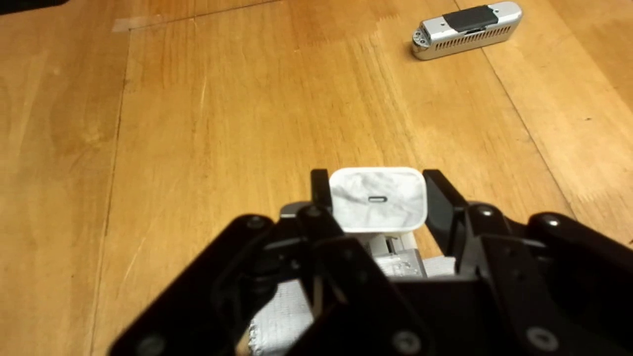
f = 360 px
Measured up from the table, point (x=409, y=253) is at 28 mm.
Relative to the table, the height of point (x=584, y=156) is 0 mm.
